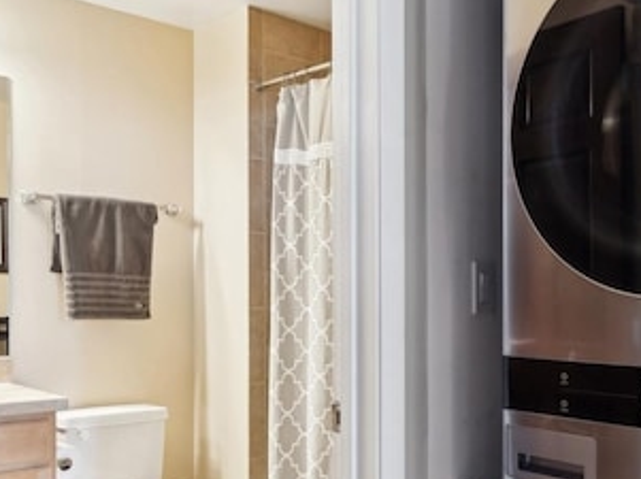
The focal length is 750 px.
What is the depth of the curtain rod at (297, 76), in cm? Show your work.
Edges: (253, 87), (331, 67)
Real size ≈ 33.5 cm
Size in the image = √((331 − 253)² + (87 − 67)²) = 81 px
Distance from the camera = focal length × real size / size in the image = 750 × 33.5 / 81 = 310.2 cm
